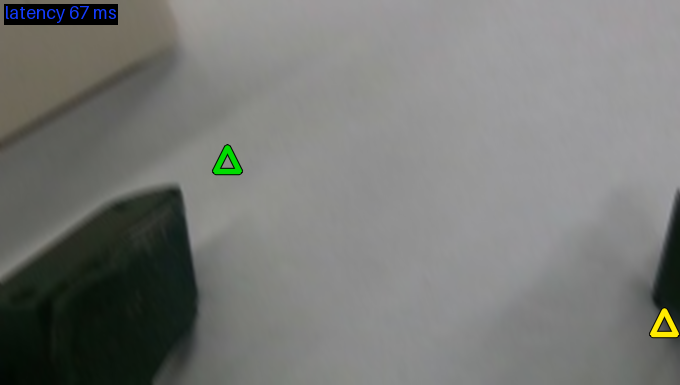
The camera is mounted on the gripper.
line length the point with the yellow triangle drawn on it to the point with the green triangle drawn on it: 9.4 cm
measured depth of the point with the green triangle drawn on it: 11.3 cm
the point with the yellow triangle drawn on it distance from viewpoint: 9.0 cm
